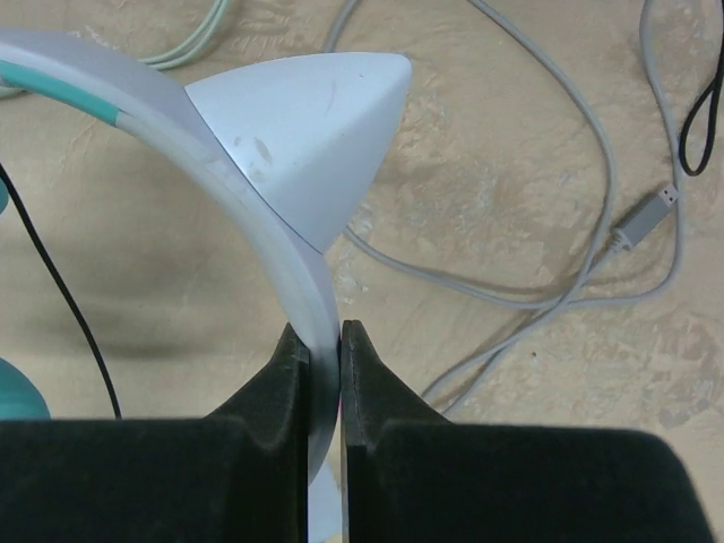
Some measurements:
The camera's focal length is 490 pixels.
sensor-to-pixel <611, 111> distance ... 309 millimetres
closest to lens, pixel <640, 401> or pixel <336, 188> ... pixel <336, 188>
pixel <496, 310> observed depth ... 310 millimetres
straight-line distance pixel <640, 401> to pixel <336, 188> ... 320 millimetres
